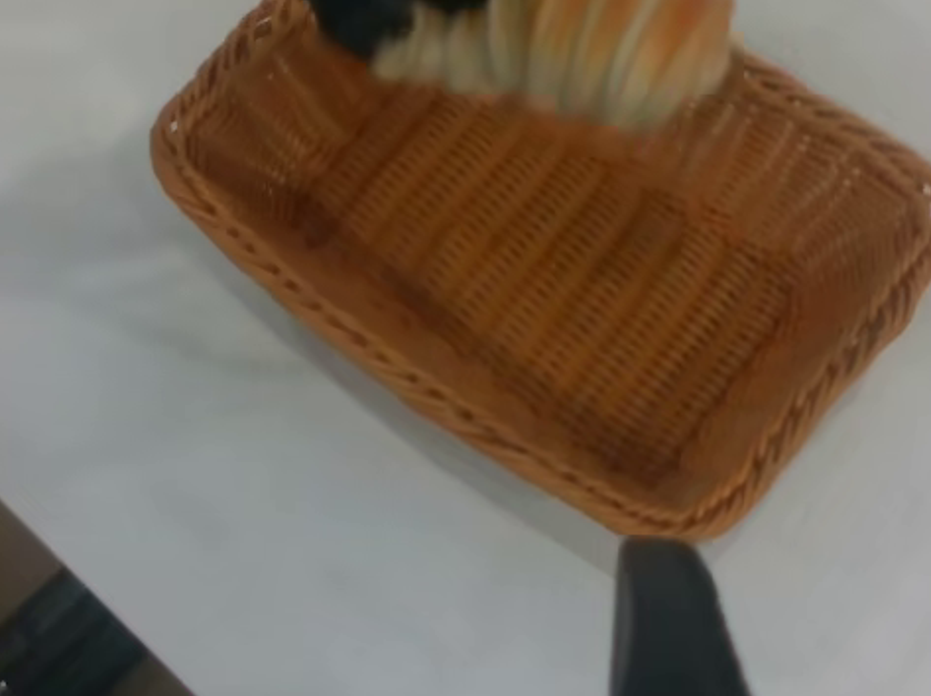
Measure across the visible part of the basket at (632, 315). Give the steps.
Physical span ≈ 29.0 cm
Edge pixels: (240, 24), (841, 389)
Span in the image = √((841 - 240)² + (389 - 24)²) = 703 px
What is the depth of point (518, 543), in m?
0.528
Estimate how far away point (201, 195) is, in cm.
49.8
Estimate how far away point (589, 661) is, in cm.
50.8
